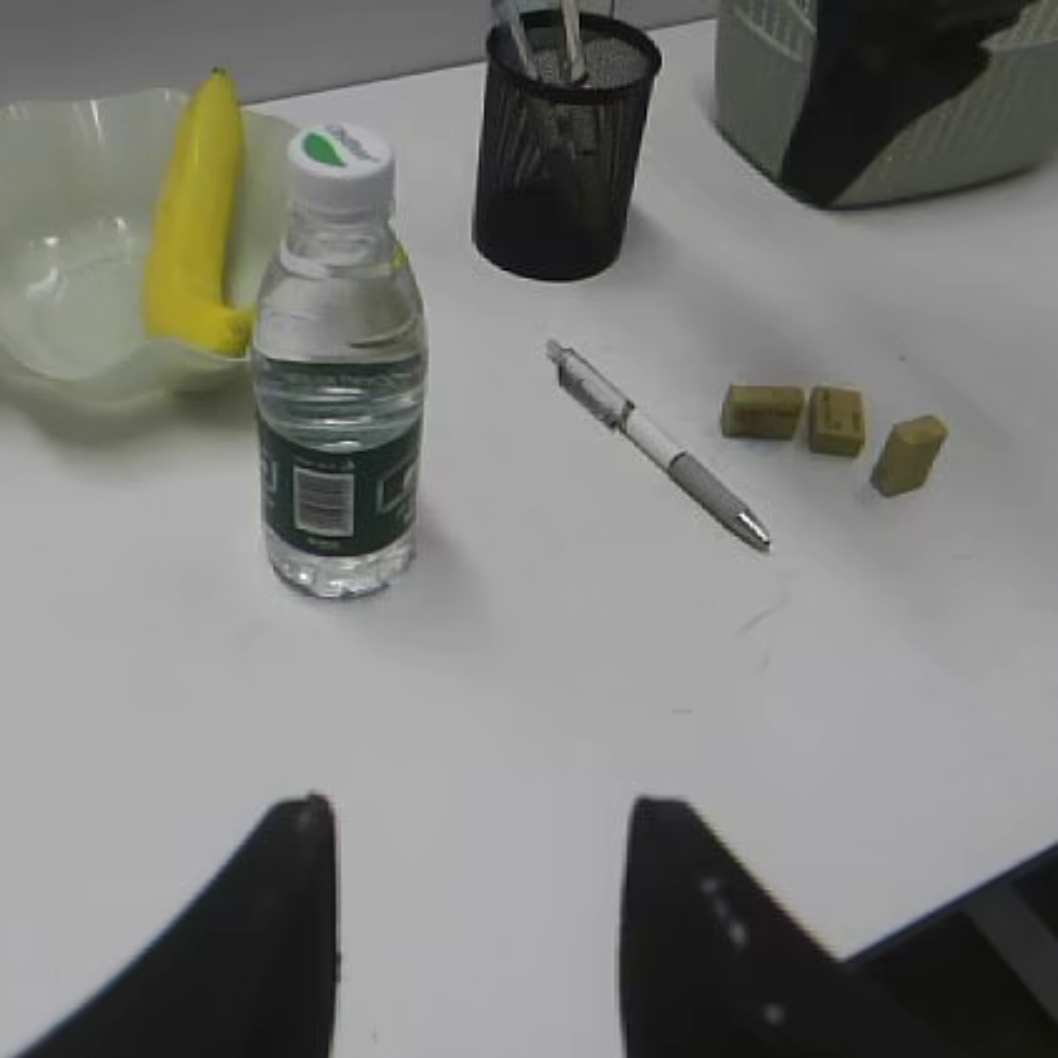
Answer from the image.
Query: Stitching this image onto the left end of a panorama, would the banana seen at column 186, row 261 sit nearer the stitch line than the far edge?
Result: No
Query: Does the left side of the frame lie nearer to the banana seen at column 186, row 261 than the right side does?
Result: Yes
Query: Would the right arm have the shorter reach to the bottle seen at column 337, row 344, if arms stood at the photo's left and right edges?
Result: No
